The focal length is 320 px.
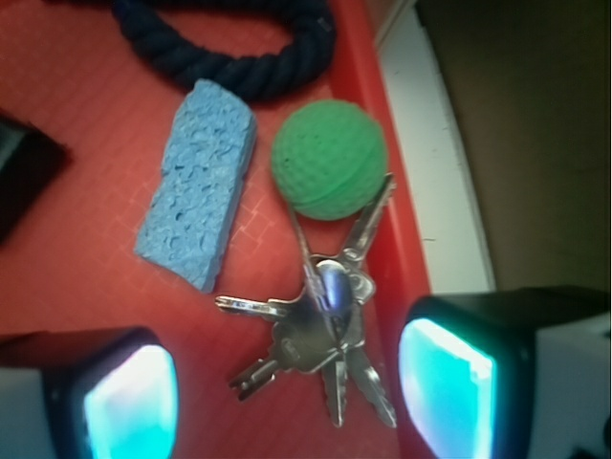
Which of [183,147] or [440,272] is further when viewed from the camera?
[440,272]

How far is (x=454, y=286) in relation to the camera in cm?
14.0

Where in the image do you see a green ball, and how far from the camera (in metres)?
(331, 160), 0.094 metres

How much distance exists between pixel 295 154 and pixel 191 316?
7.2 cm

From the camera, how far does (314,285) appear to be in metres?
0.118

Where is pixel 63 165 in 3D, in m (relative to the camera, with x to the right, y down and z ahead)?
(-0.089, -0.027, 0.118)

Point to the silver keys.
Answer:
(320, 329)

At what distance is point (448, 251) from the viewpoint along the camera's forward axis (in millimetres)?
141

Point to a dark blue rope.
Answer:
[251, 77]

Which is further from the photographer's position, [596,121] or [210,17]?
[210,17]

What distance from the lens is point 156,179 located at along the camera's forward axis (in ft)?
0.403

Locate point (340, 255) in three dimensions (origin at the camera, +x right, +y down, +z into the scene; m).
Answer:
(0.019, 0.008, 0.121)

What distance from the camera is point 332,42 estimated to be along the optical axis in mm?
124

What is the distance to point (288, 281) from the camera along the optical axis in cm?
12.6

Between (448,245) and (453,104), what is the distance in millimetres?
68

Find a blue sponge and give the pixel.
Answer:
[196, 186]

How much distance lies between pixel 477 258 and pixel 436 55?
0.334ft

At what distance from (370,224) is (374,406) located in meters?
0.073

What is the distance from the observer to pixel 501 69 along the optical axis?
119 millimetres

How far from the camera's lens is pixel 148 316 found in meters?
0.117

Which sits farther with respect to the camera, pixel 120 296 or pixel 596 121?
pixel 120 296
